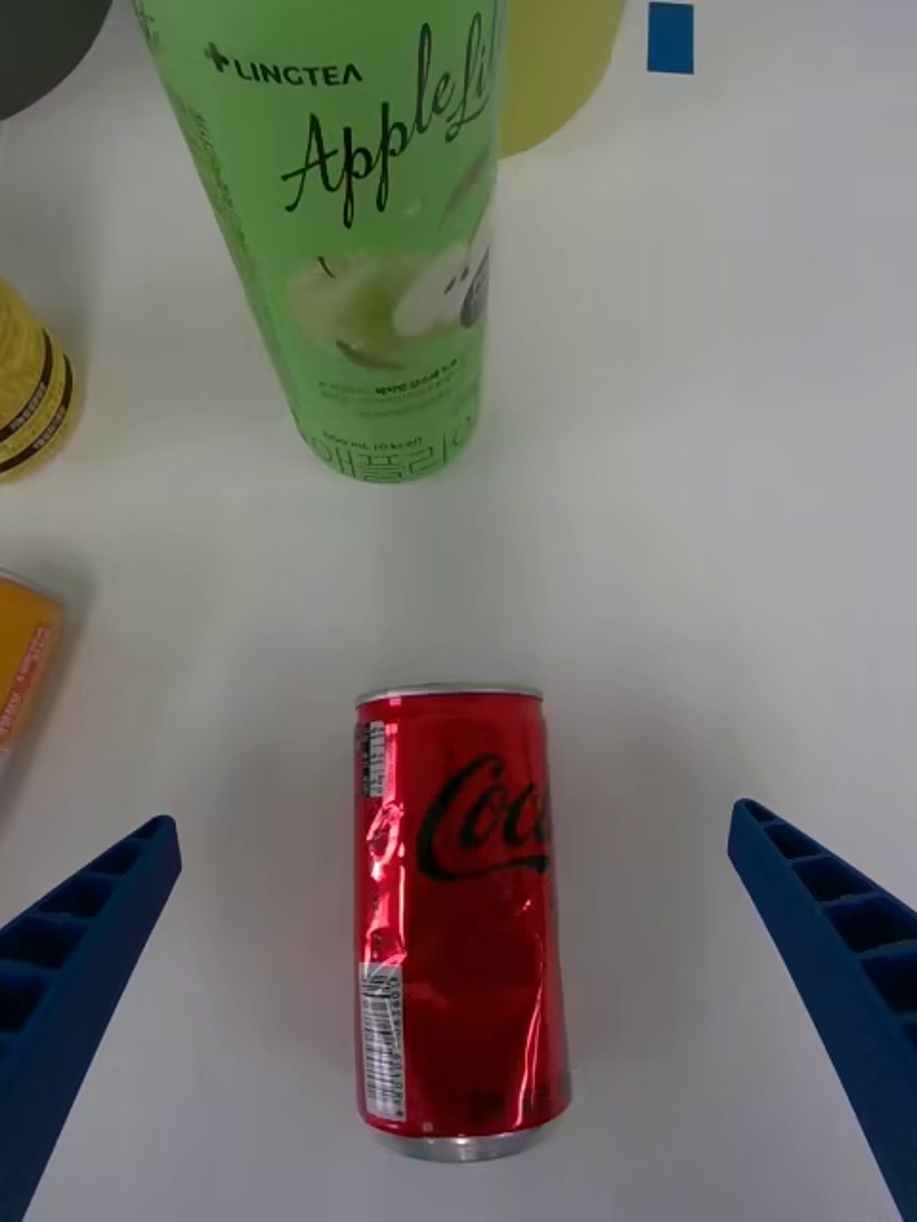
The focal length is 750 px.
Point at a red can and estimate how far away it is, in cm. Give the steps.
Position in the image: (459, 927)
Edge pixels: (456, 689), (463, 1157)
Span in the image = √((463 − 456)² + (1157 − 689)²) = 468 px
True span ≈ 10.1 cm
Distance = focal length × true span ÷ span in the image = 750 × 10.1 ÷ 468 = 16.2 cm
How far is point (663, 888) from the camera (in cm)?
22.1
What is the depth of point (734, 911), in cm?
22.0
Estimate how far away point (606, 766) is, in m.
0.230
